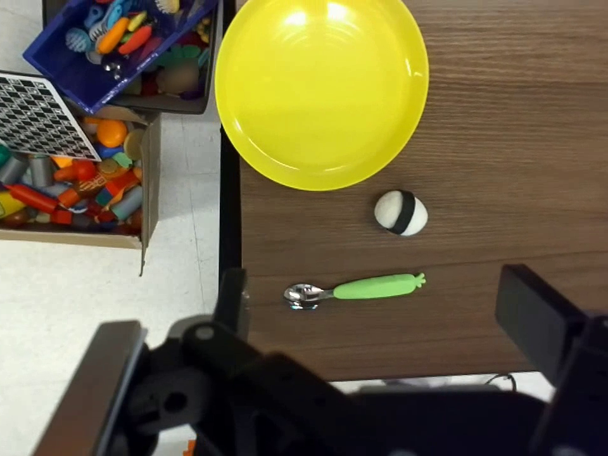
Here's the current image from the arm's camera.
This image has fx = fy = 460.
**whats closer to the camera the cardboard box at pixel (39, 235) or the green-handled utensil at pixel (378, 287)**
The green-handled utensil is closer to the camera.

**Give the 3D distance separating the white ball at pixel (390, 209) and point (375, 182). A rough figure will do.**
Just about 0.04 metres.

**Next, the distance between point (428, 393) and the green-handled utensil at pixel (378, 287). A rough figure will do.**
I get 0.40 metres.

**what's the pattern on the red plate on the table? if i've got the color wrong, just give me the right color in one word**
yellow

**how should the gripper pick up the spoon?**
grasp it across the middle of the handle

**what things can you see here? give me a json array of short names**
["yellow plate", "white egg-shaped object with a black band", "spoon with a green handle", "wooden table", "blue bin of small toys", "cardboard box of colorful pieces", "black and white patterned board", "black gripper"]

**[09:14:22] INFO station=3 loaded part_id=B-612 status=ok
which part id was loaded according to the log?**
part id B-612

